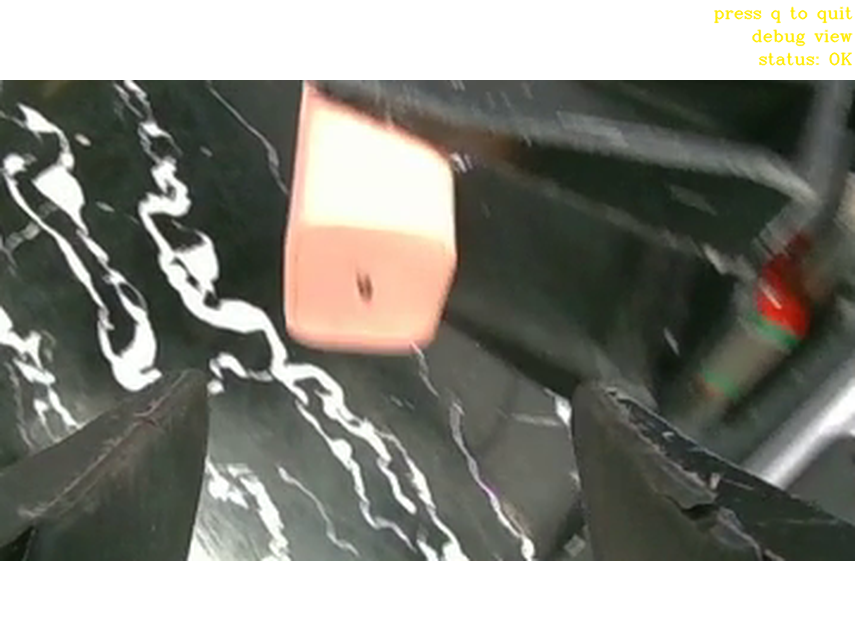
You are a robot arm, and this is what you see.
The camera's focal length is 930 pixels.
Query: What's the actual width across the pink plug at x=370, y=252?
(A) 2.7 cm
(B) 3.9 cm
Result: (A) 2.7 cm
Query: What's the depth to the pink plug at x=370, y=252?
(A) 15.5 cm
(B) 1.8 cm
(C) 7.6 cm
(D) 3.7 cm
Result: (A) 15.5 cm
